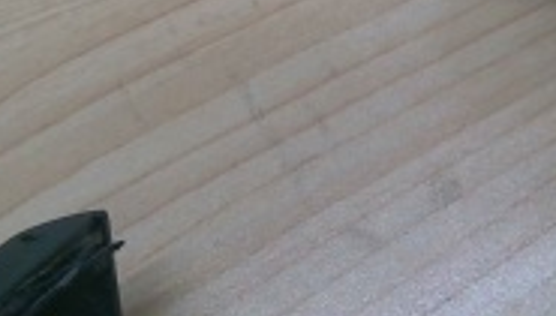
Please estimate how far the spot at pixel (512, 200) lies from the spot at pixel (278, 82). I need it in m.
0.048
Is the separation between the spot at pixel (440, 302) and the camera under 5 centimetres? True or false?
false
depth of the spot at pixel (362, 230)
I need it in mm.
107
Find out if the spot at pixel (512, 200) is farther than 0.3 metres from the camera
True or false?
false
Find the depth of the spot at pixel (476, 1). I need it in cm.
12.8
